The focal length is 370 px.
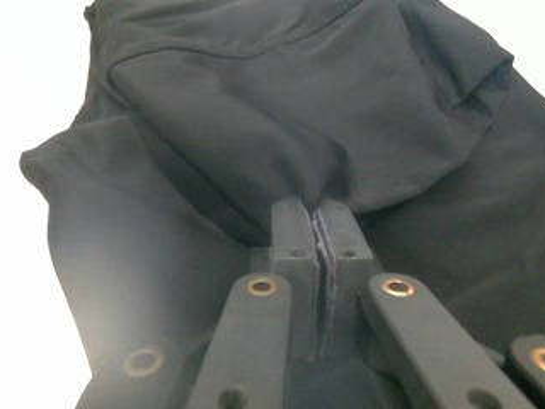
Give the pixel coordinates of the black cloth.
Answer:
(271, 111)

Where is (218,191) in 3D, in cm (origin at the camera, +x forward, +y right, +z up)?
(15.6, -2.2, 0.5)

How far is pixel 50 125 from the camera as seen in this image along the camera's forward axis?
0.192 meters

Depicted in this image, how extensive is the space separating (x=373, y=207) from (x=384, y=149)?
34 mm

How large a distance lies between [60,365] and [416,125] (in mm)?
164

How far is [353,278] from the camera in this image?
0.077m

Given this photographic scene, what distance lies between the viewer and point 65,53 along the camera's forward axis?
0.220 m

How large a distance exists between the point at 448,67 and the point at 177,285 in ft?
0.499

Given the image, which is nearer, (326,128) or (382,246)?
(382,246)

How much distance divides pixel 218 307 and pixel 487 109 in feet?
0.461

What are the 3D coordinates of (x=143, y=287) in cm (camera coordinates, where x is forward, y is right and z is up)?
(11.9, -4.1, -2.6)

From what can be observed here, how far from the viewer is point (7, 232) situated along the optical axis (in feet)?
0.527

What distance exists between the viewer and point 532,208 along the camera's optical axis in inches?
5.00

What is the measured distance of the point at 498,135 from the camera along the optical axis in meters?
0.156

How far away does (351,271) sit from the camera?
0.076m

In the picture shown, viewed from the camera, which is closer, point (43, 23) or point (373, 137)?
point (373, 137)

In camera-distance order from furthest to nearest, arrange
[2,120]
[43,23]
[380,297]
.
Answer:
[43,23] → [2,120] → [380,297]

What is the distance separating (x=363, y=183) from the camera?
0.142m
